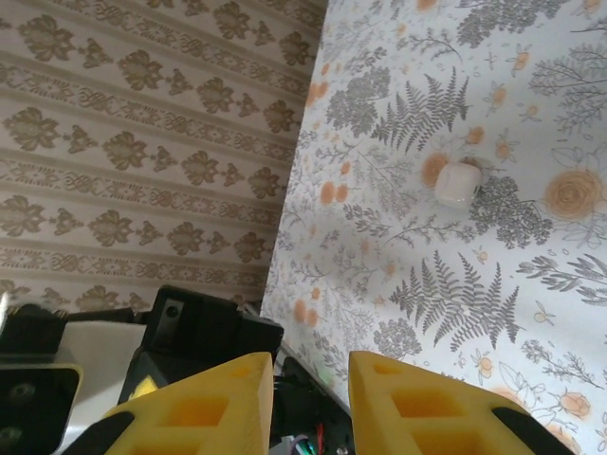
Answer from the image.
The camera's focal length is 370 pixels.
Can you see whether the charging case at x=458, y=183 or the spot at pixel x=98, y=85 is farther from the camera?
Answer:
spot at pixel x=98, y=85
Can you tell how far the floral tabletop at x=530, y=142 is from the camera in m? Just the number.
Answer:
0.334
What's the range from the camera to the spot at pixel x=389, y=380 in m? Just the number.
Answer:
0.073
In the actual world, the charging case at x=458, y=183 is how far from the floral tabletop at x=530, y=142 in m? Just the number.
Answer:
0.071
